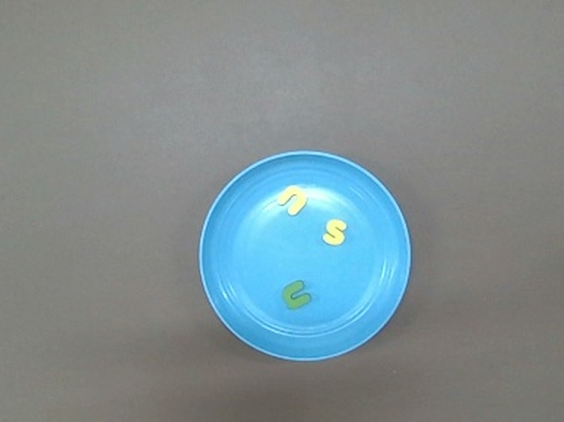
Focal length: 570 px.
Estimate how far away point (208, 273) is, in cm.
53.6
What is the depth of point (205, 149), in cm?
54.1
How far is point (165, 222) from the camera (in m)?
0.55
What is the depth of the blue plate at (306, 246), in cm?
53.5
